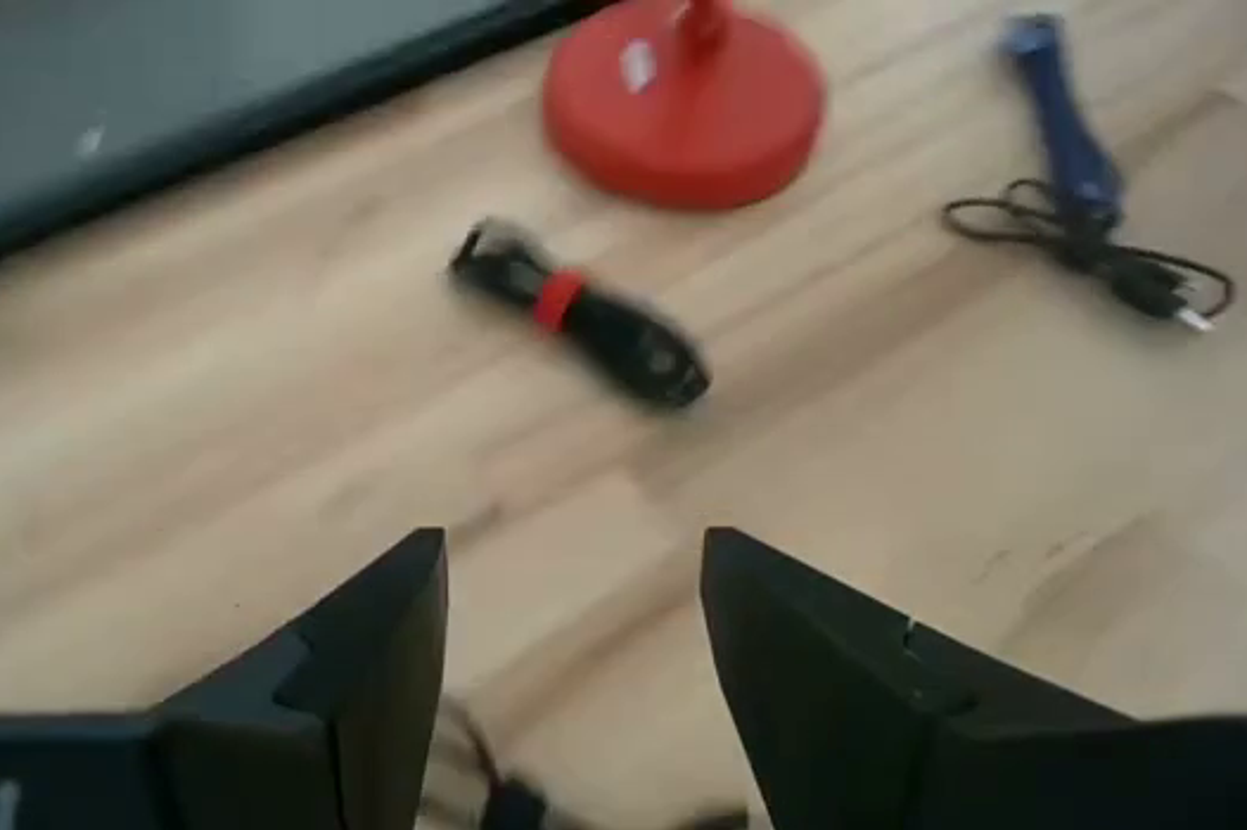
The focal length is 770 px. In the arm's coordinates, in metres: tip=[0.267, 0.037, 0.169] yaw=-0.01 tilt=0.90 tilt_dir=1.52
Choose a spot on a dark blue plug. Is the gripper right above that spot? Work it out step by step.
Dark blue plug: at (1082, 169)
Spot straight below the gripper: (518, 767)
Offset right in the image ≈ 0.285 m
Offset up in the image ≈ 0.276 m
Image right, in the arm's axes = (cos(yaw), sin(yaw)) = (cos(-0.01), sin(-0.01)) = (1.000, -0.010)
Image up, in the arm's axes = (-sin(yaw), cos(yaw)) = (0.010, 1.000)
Move = offset right × image right + offset up × image up = 0.285 × (1.000, -0.010) + 0.276 × (0.010, 1.000) = (0.288, 0.273) m
Goal = tip + move = (0.267, 0.037) + (0.288, 0.273) = (0.555, 0.310) m
Length of the move = √(0.288² + 0.273²) = 0.397 m
Lined up (within 0.02 m)? 0.397 ≥ 0.02, so no
